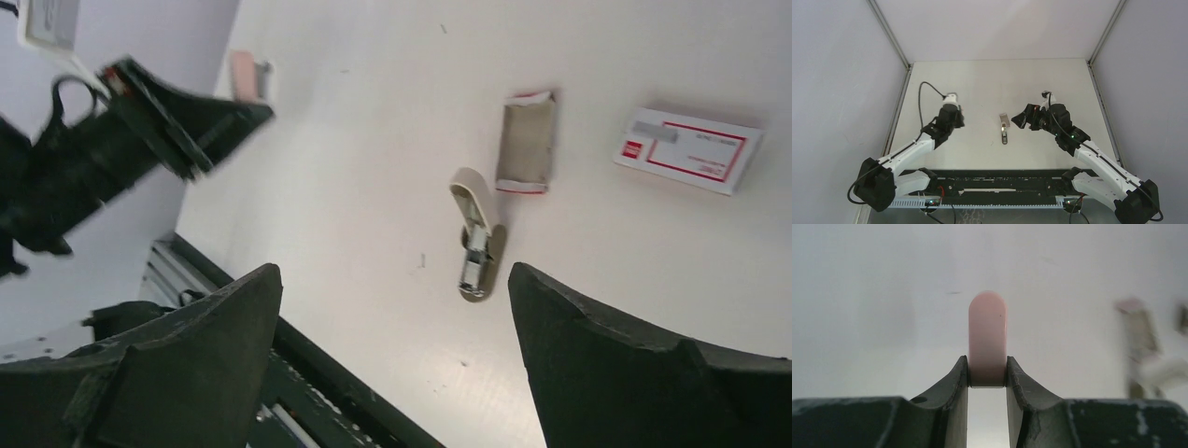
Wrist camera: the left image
Relative to the gripper, the stapler located at (475, 238) is on the right.
The lateral move that lines the hand up with the white red-printed box located at (689, 149) is 17.6 cm to the right.
The side offset from the fingertips to the staple tray located at (526, 145) works out to 10.3 cm to the right.
Looking down the gripper's axis, the fingertips are behind the stapler located at (475, 238) by 10.7 cm.
